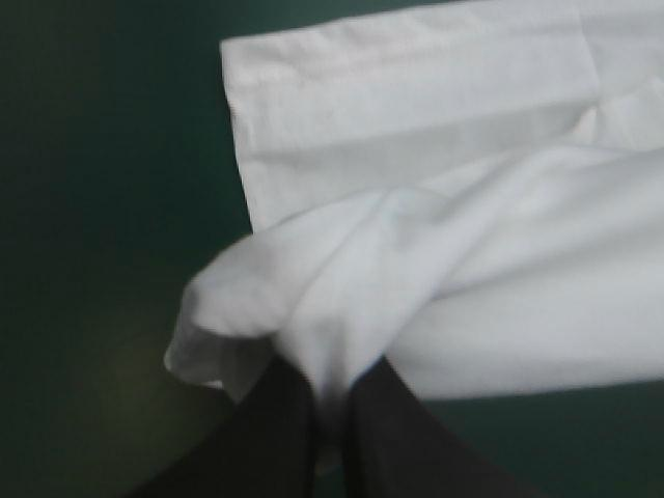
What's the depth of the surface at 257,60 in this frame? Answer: Approx. 0.245m.
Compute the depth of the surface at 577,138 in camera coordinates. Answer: Approx. 0.243m.
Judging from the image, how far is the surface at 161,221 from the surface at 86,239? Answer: Approx. 0.036m.
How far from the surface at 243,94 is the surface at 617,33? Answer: Approx. 0.176m.
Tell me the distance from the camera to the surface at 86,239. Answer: Approx. 0.249m.
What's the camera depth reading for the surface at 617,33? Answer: Approx. 0.239m.
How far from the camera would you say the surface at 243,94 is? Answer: Approx. 0.245m.
